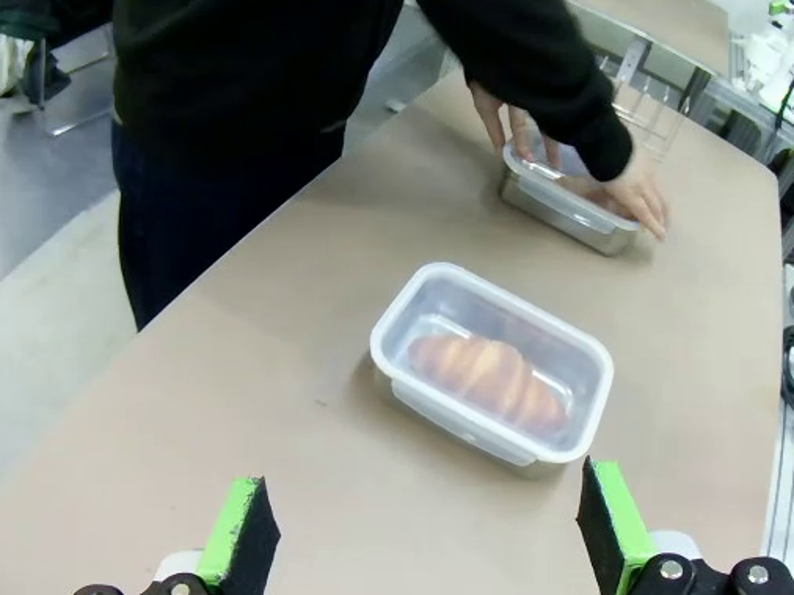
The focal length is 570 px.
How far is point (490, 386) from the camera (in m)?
0.455
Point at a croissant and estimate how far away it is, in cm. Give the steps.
Position in the image: (482, 371)
Edge pixels: (420, 337), (564, 413)
Apparent size = sqrt((564 - 420)^2 + (413 - 337)^2) = 163 px
Physical size ≈ 14.2 cm
Depth = focal length * physical size / apparent size = 570 * 14.2 / 163 = 49.7 cm
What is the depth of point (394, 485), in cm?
42.6
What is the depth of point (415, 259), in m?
0.580
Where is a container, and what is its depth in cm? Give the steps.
Position in the image: (447, 306)
Edge pixels: (384, 312), (596, 425)
Apparent size = sqrt((596 - 384)^2 + (425 - 312)^2) = 240 px
Physical size ≈ 19.4 cm
Depth = focal length * physical size / apparent size = 570 * 19.4 / 240 = 46.1 cm
